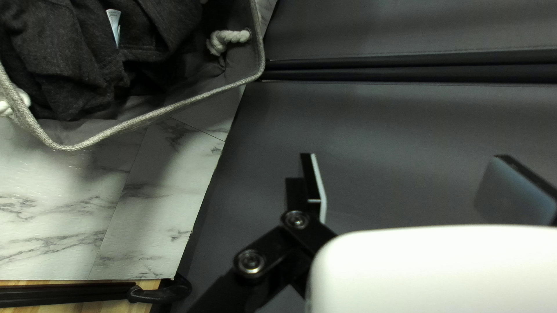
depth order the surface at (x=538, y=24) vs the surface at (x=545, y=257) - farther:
surface at (x=538, y=24)
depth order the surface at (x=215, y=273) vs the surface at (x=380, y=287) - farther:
surface at (x=215, y=273)
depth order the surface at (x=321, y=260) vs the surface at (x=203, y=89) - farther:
surface at (x=203, y=89)
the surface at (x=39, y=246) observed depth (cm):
40.8
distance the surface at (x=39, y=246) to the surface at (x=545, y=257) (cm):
51.1
